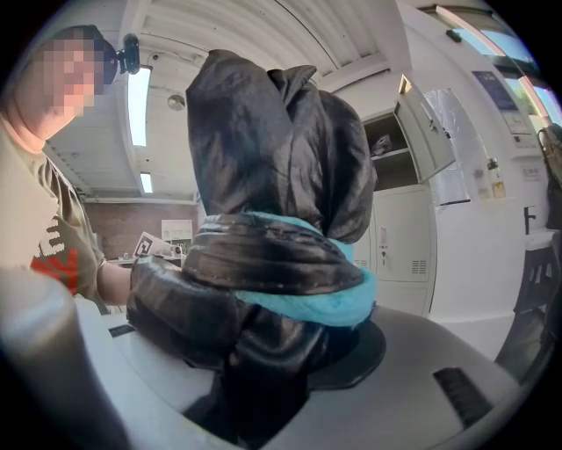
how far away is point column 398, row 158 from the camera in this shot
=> 57.3 centimeters
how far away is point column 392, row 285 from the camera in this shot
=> 50.8 centimeters
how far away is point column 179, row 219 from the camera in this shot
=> 369.8 centimeters
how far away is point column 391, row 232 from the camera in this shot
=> 53.4 centimeters
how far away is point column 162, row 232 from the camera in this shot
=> 326.8 centimeters
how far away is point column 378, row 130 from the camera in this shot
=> 62.2 centimeters
